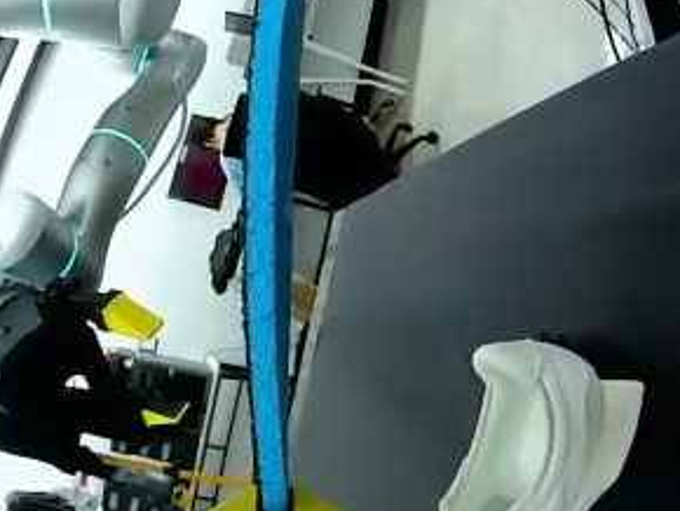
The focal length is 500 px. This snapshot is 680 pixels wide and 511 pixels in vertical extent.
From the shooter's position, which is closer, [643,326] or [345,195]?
[643,326]

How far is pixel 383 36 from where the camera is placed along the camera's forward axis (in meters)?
3.757

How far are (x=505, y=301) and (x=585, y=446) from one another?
0.715ft

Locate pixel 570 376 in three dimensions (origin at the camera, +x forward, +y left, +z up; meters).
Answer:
(0.281, -0.147, -0.072)

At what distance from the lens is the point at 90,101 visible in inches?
116.53

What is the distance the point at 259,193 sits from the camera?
0.075 m

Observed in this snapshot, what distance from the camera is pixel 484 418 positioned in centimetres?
33.0

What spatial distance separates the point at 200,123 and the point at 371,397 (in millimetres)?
2733

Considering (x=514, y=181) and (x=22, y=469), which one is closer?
(x=514, y=181)

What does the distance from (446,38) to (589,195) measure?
2.562 m

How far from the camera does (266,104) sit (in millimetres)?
72

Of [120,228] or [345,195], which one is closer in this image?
[345,195]

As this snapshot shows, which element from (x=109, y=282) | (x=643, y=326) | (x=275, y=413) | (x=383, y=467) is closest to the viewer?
(x=275, y=413)

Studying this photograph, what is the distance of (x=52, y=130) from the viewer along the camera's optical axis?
112.69 inches

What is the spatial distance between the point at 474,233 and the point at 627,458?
12.78 inches

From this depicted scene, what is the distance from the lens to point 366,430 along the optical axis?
2.234 feet

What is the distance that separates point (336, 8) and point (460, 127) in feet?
6.497

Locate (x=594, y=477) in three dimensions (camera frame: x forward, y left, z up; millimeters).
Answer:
(277, -175, -141)

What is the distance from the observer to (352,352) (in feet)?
2.648

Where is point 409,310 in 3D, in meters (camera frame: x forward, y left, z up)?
(0.668, -0.095, -0.074)

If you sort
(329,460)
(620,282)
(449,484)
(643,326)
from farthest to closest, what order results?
1. (329,460)
2. (449,484)
3. (620,282)
4. (643,326)

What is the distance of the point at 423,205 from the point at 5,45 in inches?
121.33

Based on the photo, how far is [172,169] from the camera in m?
3.080
